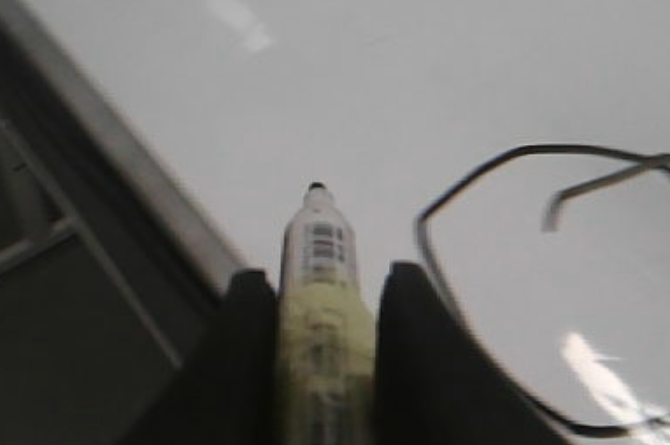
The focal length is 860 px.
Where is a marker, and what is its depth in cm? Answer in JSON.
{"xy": [325, 330], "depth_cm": 9.6}
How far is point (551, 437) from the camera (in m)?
0.076
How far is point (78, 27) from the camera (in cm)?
48.6
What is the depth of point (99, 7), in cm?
48.3
